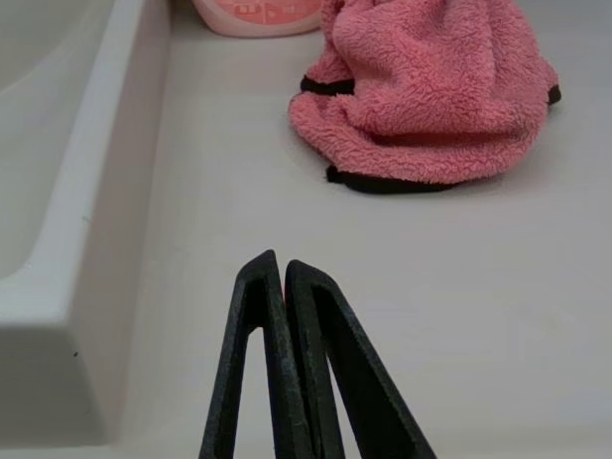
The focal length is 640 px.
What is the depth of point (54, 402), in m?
0.197
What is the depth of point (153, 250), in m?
0.281
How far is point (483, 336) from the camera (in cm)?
24.0
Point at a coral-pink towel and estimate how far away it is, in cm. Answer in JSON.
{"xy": [422, 71], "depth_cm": 28.3}
